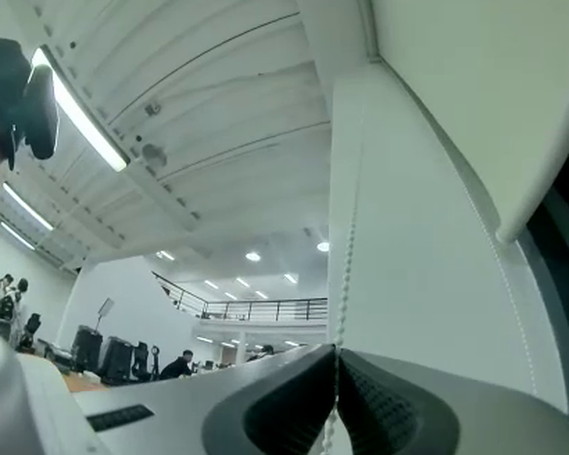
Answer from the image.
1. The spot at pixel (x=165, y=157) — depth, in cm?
132
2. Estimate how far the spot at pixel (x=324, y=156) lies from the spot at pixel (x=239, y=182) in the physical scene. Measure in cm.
77
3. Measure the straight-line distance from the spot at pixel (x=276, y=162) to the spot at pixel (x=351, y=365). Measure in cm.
163
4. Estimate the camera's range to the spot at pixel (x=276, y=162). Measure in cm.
160
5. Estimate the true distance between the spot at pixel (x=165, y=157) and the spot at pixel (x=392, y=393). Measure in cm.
159
